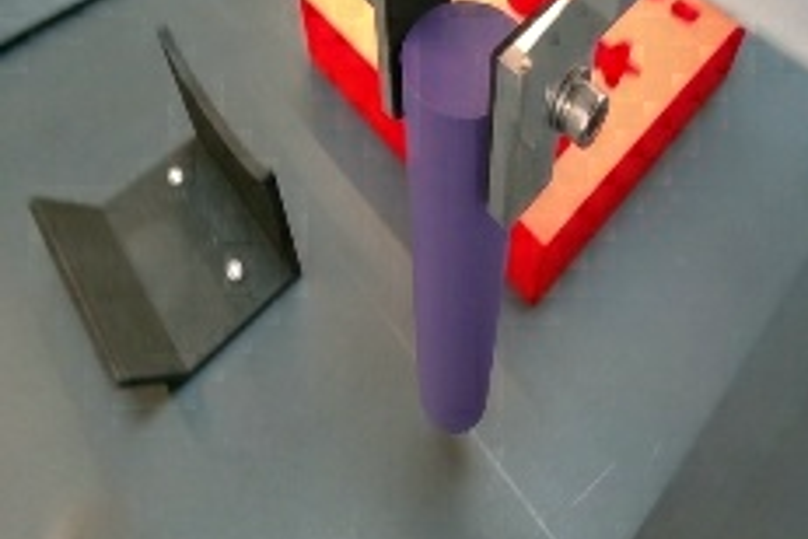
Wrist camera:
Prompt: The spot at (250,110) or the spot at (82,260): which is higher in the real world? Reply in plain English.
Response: The spot at (82,260) is higher.

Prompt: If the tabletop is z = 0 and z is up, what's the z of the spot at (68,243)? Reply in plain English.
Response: Its height is 3.1 cm.

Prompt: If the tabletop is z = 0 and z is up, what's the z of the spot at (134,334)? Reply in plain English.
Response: It's 2.2 cm up.

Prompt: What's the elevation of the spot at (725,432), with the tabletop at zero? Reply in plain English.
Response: It's 1.7 cm up.

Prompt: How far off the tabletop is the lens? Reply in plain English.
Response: It's 28.7 cm up.

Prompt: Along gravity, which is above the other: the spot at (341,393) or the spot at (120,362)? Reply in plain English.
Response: The spot at (120,362) is higher.

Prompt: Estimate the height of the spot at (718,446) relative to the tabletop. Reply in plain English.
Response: It's 1.8 cm up.

